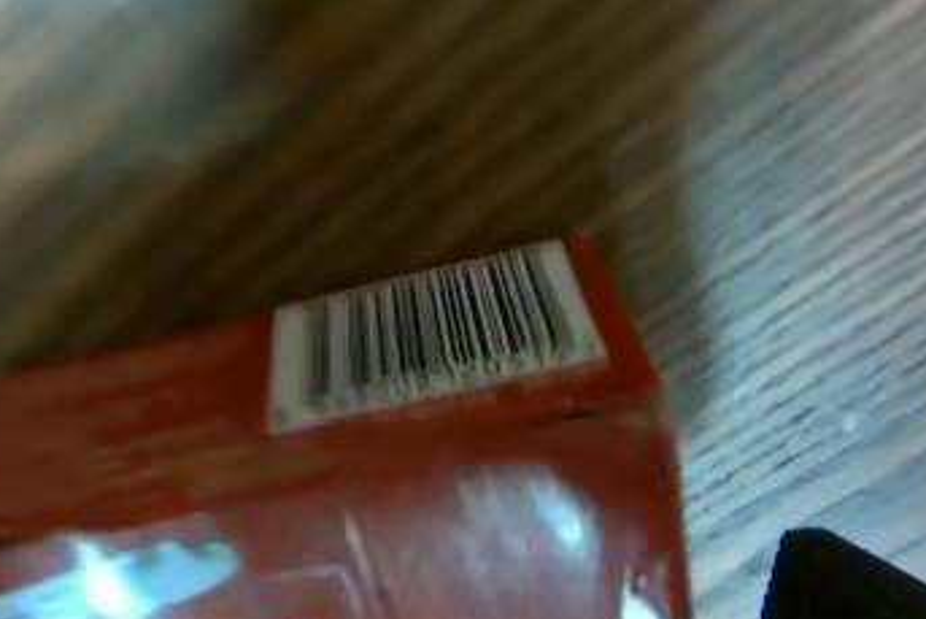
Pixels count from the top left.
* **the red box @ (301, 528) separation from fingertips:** 22 mm.
